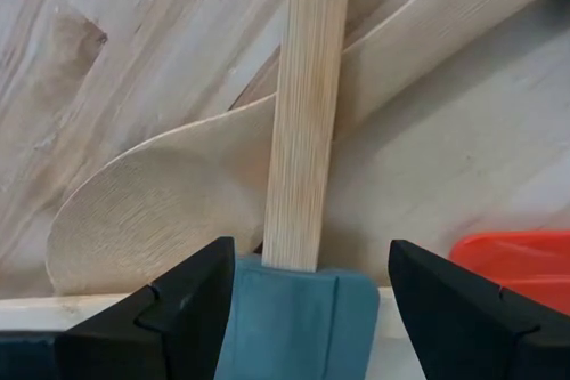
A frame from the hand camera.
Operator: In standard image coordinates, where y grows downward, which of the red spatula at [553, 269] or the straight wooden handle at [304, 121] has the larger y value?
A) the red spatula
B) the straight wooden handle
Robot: A
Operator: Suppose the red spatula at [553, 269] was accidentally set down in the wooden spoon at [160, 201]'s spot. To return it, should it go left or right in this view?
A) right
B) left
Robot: A
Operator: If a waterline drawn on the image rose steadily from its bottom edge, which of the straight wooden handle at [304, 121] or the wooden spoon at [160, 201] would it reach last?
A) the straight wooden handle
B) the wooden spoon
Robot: A
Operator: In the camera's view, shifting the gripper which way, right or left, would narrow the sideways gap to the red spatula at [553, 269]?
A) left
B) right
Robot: B
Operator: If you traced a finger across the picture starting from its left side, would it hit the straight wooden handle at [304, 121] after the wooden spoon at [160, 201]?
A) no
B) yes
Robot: B
